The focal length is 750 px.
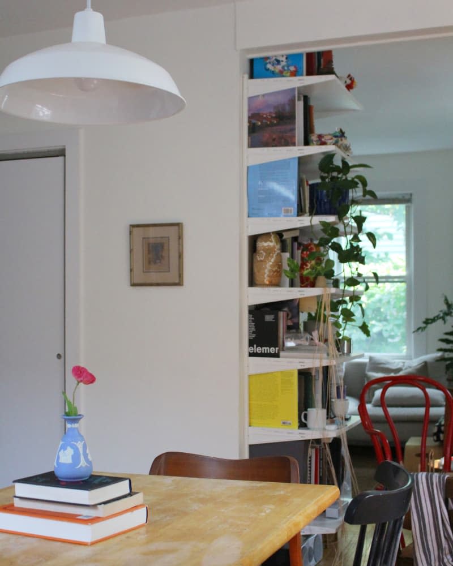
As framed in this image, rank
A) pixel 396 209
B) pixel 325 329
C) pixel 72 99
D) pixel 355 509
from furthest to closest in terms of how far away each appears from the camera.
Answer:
pixel 396 209, pixel 325 329, pixel 72 99, pixel 355 509

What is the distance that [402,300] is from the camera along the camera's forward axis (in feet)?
25.9

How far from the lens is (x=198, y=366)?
3.88m

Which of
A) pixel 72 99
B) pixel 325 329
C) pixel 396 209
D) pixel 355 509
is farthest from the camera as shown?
pixel 396 209

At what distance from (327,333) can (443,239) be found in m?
4.32

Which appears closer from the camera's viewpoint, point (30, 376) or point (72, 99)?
point (72, 99)

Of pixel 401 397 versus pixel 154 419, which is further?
pixel 401 397

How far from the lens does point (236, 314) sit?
3809 millimetres

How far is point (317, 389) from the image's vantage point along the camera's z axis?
12.3 ft

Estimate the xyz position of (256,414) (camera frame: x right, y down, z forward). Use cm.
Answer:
(15, 67, 383)

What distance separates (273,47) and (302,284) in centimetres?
122

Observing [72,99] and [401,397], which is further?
[401,397]

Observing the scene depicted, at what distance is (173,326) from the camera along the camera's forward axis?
3.95m

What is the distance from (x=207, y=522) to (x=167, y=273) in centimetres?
238

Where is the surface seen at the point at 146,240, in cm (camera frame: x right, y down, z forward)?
(-43, -23, 400)

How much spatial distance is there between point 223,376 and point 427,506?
1400mm

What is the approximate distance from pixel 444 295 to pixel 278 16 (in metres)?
4.54

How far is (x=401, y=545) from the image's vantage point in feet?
12.4

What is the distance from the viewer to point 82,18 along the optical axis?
1.75m

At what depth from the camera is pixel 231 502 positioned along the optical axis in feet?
6.12

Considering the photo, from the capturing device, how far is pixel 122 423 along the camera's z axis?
4020mm

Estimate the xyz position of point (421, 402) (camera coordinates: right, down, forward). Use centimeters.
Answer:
(175, 108, 672)

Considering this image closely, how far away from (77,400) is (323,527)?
1488mm
